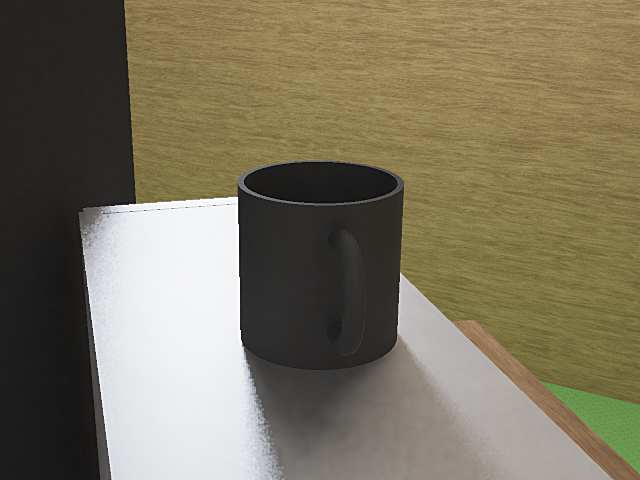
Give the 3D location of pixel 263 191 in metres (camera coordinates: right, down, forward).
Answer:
(-0.029, -0.025, 0.458)

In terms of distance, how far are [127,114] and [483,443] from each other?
0.483 metres

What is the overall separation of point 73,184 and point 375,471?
403 mm

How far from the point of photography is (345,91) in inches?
119.82

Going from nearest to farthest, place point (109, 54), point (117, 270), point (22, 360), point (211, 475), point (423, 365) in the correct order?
1. point (211, 475)
2. point (423, 365)
3. point (117, 270)
4. point (22, 360)
5. point (109, 54)

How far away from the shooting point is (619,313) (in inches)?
110.78

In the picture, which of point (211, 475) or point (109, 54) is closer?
point (211, 475)

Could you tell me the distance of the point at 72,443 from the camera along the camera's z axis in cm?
69.8

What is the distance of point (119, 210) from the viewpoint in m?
0.652

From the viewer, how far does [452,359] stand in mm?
433

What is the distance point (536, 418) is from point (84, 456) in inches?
17.86

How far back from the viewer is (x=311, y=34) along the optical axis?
3.042 metres

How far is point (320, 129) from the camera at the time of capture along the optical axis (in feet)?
10.278

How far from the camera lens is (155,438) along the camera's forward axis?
36.3 centimetres

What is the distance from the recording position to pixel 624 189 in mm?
2694

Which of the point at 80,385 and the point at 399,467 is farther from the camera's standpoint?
the point at 80,385

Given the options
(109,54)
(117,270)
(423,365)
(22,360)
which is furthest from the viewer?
(109,54)

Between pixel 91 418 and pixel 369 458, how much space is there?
1.422ft

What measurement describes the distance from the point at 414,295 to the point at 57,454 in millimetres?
332

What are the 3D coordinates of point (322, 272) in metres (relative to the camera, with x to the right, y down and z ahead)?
(0.001, 0.015, 0.404)

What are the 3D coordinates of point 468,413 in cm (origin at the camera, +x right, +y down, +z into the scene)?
(6.5, 7.5, 38.5)

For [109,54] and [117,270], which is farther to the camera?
[109,54]

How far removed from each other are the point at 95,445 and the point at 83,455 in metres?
0.021
